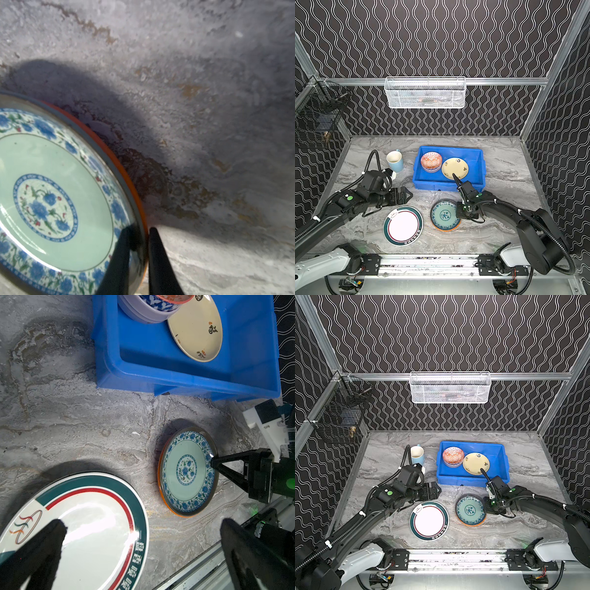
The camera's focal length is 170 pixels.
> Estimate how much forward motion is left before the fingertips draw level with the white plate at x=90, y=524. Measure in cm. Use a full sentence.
In the gripper's forward direction, the gap from the tips to the white plate at x=90, y=524 measures 8.4 cm.
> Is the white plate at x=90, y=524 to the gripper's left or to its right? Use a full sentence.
Measured against the claw, the white plate at x=90, y=524 lies left.
